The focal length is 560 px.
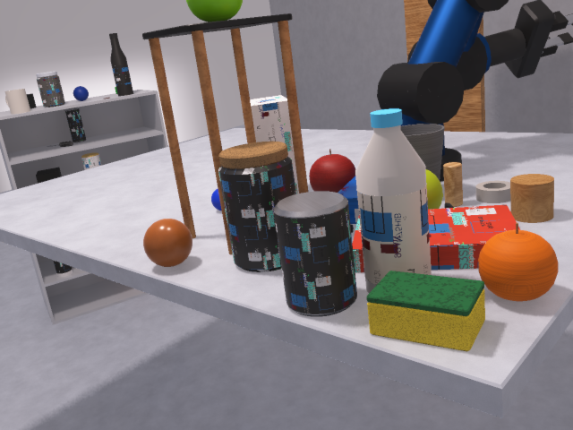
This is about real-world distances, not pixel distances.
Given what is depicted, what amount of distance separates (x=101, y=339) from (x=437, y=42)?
160.1 centimetres

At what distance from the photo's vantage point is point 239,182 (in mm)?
644

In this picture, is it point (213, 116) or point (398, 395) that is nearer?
point (213, 116)

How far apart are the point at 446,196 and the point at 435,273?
235 mm

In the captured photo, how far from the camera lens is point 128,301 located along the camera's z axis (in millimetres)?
2308

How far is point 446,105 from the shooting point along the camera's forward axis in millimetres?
928

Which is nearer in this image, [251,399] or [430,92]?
[430,92]

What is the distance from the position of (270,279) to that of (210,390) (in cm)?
109.5

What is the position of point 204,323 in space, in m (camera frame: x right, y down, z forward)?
(-0.296, 0.393, 2.038)

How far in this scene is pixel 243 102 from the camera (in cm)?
85.8

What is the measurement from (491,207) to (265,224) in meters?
0.289

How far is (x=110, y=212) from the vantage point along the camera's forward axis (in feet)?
3.386

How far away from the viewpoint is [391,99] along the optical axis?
0.958 meters

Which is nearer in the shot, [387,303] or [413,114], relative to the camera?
[387,303]

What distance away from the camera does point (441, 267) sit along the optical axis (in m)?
0.623

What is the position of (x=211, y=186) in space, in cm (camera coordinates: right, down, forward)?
(-14.9, -5.6, 112.2)

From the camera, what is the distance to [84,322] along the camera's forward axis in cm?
217.8
